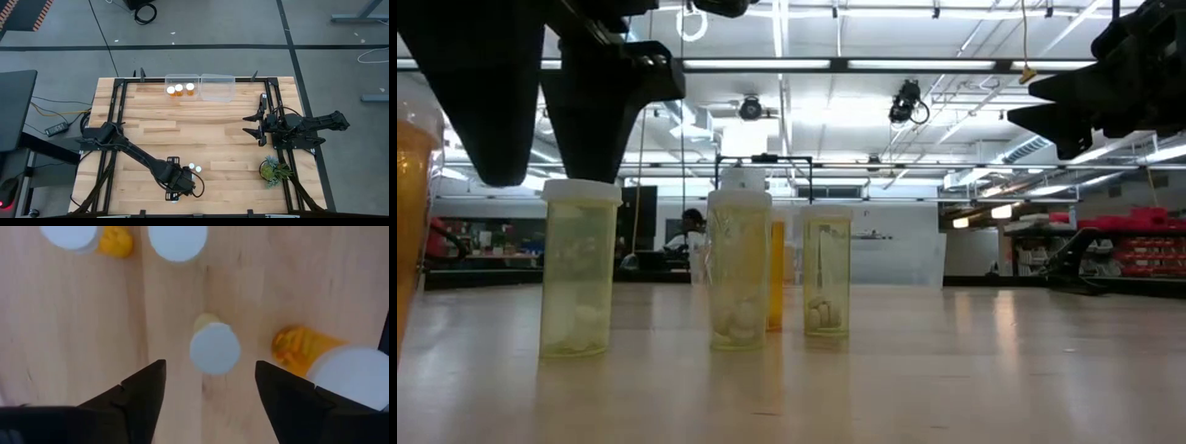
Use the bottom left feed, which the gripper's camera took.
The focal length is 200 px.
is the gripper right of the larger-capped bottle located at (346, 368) no
